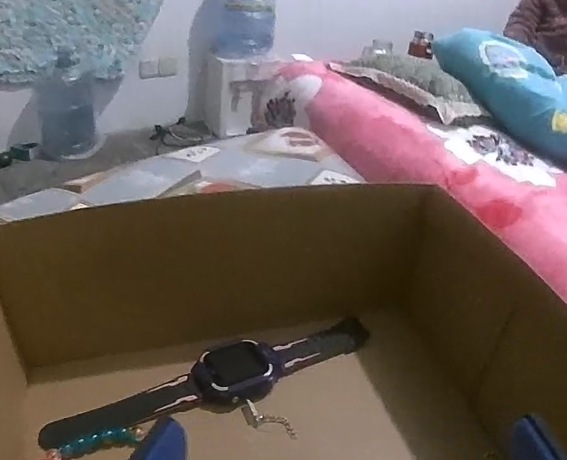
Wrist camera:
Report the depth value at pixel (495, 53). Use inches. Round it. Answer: 30 in
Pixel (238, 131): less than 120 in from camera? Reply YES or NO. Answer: YES
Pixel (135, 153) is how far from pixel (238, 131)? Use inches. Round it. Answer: 19 in
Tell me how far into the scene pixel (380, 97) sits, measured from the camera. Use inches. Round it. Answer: 31 in
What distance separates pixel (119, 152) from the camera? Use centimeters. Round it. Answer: 194 cm
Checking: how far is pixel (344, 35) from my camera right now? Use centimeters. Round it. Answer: 231 cm
